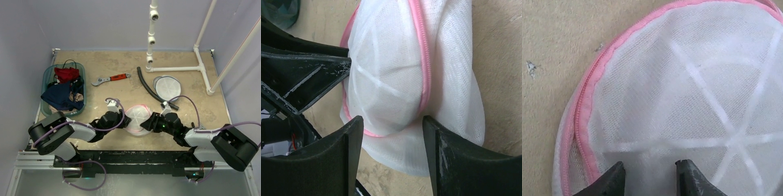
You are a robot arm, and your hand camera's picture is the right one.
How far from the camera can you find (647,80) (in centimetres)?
14.5

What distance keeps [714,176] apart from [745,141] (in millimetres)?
25

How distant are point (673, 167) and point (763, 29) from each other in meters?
0.09

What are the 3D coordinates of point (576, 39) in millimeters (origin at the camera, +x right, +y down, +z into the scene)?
(-40, -30, 152)

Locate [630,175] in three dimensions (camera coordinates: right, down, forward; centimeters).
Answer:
(-1.1, 3.8, 13.7)

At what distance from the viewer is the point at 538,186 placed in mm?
131

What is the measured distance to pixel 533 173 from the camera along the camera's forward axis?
13.1cm

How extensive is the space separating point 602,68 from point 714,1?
77mm

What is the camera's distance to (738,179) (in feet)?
0.48

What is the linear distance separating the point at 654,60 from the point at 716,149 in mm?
56

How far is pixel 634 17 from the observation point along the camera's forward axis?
0.567 feet

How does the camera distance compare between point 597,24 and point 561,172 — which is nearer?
point 561,172

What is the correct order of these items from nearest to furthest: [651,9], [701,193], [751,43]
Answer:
[701,193] → [751,43] → [651,9]

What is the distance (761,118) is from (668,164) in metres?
0.06

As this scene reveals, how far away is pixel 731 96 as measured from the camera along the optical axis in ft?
0.48

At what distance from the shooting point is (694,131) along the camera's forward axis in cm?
14.0

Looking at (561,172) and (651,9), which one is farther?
(651,9)

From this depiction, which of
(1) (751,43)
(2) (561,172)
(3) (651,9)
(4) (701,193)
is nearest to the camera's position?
(4) (701,193)

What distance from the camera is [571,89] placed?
0.481ft

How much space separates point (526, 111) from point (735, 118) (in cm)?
10.3

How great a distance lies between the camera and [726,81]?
0.15 meters

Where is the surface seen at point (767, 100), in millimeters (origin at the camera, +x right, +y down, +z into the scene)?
(64, 1, 153)

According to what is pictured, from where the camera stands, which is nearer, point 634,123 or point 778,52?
point 634,123
